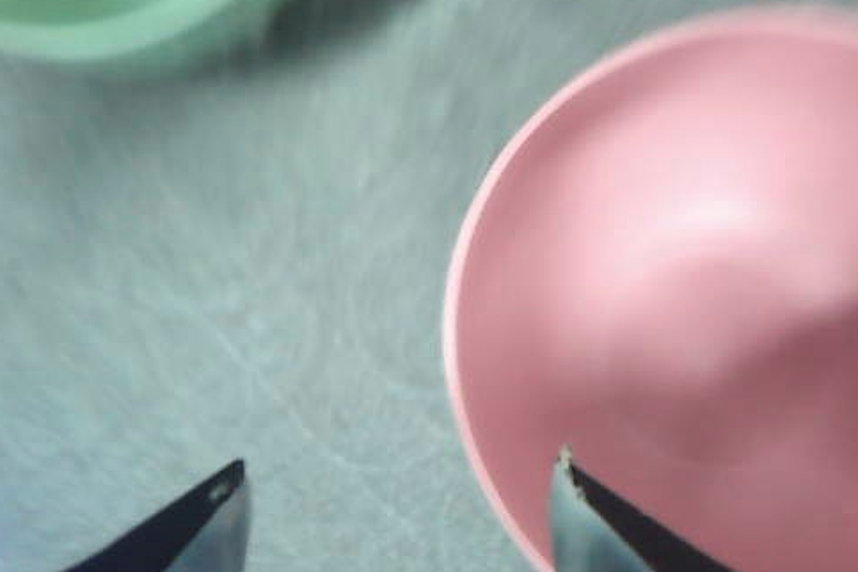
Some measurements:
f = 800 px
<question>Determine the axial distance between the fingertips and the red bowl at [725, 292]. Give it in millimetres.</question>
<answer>121</answer>
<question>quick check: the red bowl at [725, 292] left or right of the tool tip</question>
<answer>right</answer>
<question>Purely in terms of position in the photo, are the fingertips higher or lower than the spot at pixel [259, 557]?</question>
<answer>higher</answer>
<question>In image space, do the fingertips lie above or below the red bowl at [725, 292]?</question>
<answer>below</answer>
